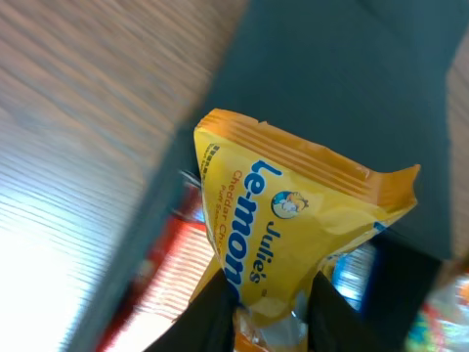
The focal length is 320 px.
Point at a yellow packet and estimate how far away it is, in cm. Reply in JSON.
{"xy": [299, 203], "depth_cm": 7.2}
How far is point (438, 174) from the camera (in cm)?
31.6
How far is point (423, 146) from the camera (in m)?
0.305
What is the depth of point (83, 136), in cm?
20.5
